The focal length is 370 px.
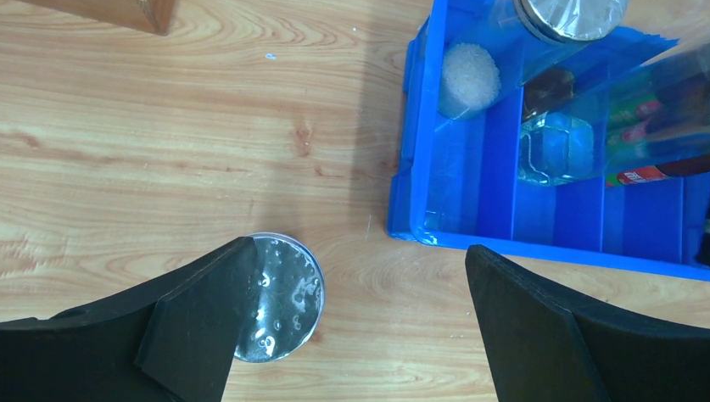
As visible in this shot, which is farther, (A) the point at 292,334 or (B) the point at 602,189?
(B) the point at 602,189

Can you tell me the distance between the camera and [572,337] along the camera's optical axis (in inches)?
2.86

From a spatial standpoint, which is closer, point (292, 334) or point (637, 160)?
point (292, 334)

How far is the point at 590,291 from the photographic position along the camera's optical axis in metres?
0.361

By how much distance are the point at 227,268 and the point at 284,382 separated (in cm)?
22.3

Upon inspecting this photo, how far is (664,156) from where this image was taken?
0.821 feet

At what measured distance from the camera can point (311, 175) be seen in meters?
0.323

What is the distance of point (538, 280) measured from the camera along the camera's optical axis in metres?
0.099

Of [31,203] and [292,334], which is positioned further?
[31,203]

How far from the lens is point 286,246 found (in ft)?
0.553

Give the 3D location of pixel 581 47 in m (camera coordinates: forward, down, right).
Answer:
(0.208, -0.089, 0.131)

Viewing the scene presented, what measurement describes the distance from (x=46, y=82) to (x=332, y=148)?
0.234 m

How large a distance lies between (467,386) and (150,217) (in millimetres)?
312

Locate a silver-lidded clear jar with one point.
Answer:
[283,298]

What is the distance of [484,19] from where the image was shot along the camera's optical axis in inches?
9.59

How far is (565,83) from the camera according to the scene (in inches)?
12.08

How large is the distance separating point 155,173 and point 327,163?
14.2 cm

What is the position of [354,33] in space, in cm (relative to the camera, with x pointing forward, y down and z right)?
(34.3, -15.7, -0.1)
